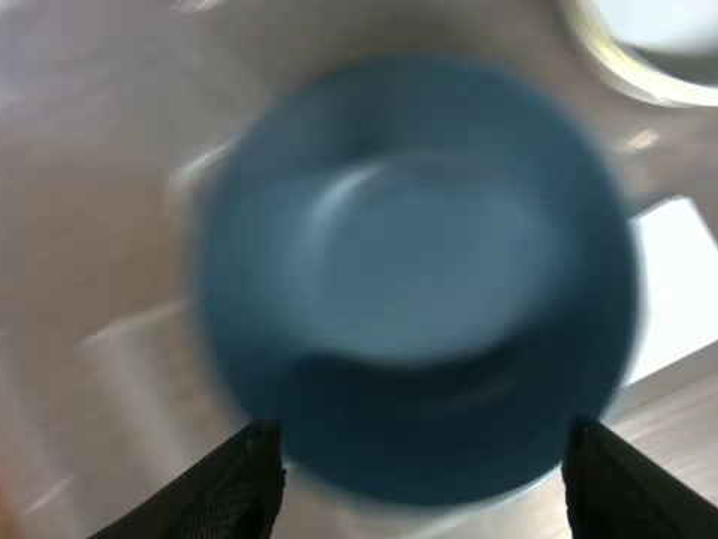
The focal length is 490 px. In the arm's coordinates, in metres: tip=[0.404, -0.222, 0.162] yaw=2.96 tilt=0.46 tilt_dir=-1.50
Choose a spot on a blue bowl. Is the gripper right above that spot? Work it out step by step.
Blue bowl: at (416, 294)
Spot straight below the gripper: (445, 340)
Gap right in the image ≈ -0.014 m
Gap up in the image ≈ 0.022 m
Image right, in the arm's axes = (cos(yaw), sin(yaw)) = (cos(2.96), sin(2.96)) = (-0.984, 0.181)
Image up, in the arm's axes = (-sin(yaw), cos(yaw)) = (-0.181, -0.984)
Move = gap right · image right + gap up · image up = -0.014 · (-0.984, 0.181) + 0.022 · (-0.181, -0.984) = (0.010, -0.024) m
Goal = tip + move = (0.404, -0.222) + (0.010, -0.024) = (0.414, -0.246) m
Length of the move = √(0.010² + (-0.024)²) = 0.026 m
Lined up (within 0.02 m)? 0.026 ≥ 0.02, so no
